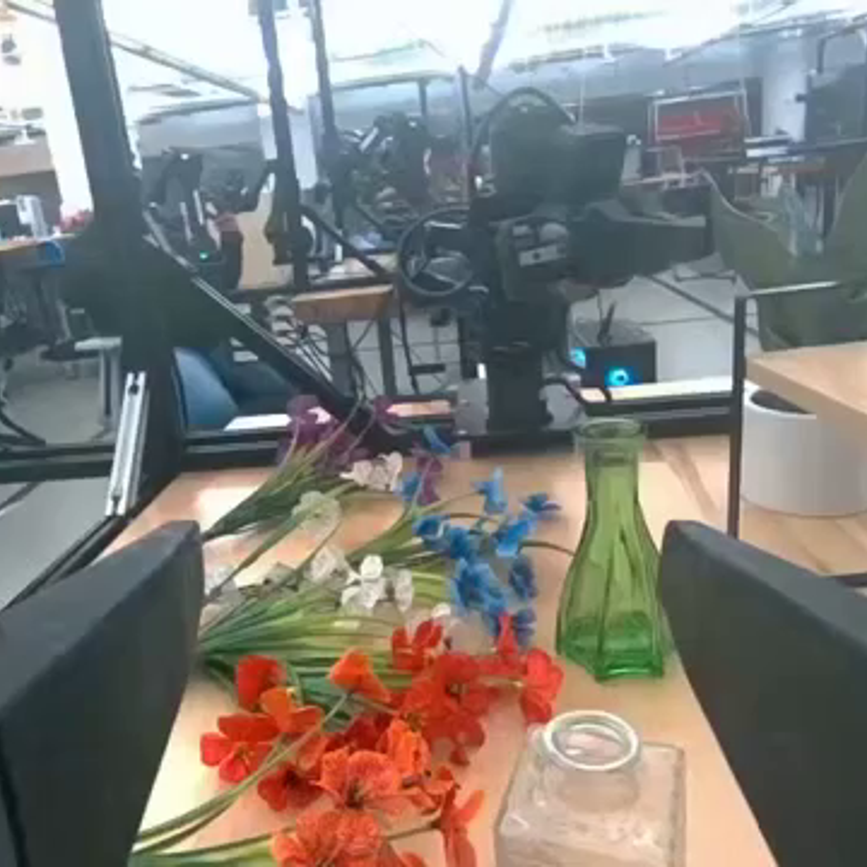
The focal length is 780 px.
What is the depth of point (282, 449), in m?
0.769
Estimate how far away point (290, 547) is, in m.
0.600
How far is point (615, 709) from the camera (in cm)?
38.2
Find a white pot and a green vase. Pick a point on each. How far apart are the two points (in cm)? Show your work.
White pot: pixel (810, 470), depth: about 53.3 cm
Green vase: pixel (610, 624), depth: about 40.5 cm
Offset in the image plane: about 19.1 cm
Depth offset = 53.3 - 40.5 = 12.8 cm
Distance = sqrt(offset in the image plane^2 + depth offset^2) = sqrt(19.1^2 + 12.8^2) = 23.0 cm
